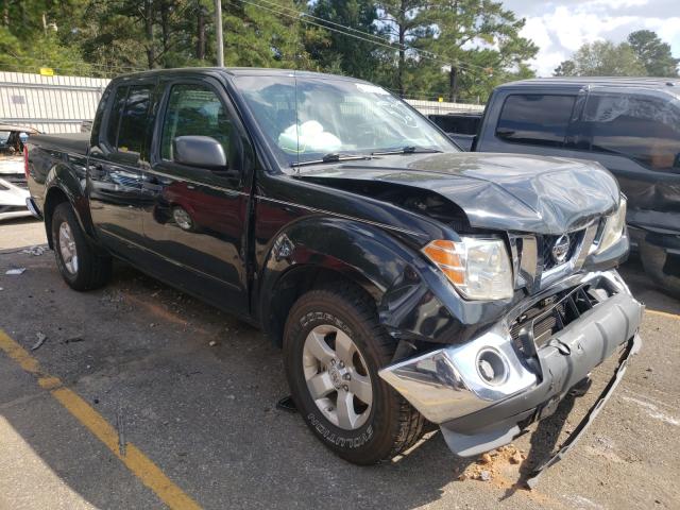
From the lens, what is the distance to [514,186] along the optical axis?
2.55 m

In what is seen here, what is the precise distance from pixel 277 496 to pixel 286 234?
4.11 ft

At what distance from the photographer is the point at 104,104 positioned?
15.5 ft

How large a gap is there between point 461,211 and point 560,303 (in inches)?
31.3

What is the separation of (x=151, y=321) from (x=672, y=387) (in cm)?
381

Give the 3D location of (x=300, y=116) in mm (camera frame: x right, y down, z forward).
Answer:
(-244, -848, 3404)

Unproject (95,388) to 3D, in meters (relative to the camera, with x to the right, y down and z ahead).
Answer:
(-1.54, 0.84, 3.50)

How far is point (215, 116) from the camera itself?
3.44 m

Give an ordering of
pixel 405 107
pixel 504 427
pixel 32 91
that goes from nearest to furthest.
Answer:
pixel 504 427 → pixel 405 107 → pixel 32 91

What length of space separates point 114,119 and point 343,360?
3054 mm

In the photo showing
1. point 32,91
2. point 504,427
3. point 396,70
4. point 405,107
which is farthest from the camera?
point 396,70

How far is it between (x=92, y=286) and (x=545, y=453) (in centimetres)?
412

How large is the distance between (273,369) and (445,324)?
73.1 inches

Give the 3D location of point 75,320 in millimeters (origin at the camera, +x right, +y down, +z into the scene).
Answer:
(-2164, 536, 4562)

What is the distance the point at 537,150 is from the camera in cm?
568

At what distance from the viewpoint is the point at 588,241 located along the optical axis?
2.83 metres

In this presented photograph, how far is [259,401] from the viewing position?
3371mm

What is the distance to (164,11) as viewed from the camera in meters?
25.9

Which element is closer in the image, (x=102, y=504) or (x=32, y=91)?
(x=102, y=504)

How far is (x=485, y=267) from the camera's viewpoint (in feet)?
7.58

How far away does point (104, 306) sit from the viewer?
487cm

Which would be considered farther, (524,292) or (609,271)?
(609,271)

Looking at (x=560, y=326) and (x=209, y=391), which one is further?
(x=209, y=391)
